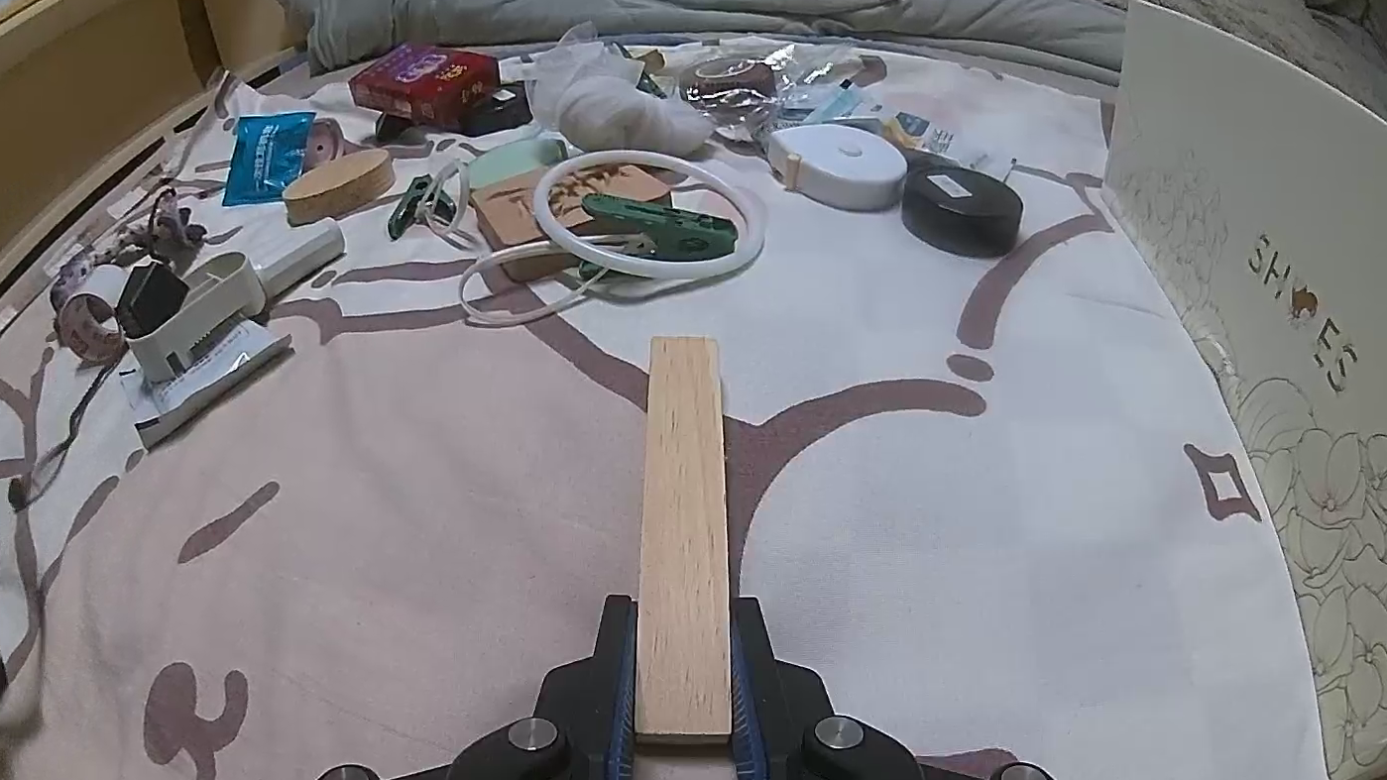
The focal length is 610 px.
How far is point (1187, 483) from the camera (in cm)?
12.2
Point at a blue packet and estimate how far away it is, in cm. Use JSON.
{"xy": [272, 154], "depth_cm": 29.2}
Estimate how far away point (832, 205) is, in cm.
22.4
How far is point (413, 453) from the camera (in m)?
0.14
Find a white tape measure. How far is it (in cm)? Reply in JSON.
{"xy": [840, 166], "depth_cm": 22.0}
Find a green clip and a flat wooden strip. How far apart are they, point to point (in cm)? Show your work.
Green clip: at (656, 225), depth ≈ 18.4 cm
Flat wooden strip: at (686, 496), depth ≈ 12.3 cm
Gap in the image plane ≈ 8.3 cm
Depth gap = 18.4 - 12.3 = 6.1 cm
Straight-line distance = sqrt(gap in the image plane^2 + depth gap^2) = sqrt(8.3^2 + 6.1^2) = 10.3 cm
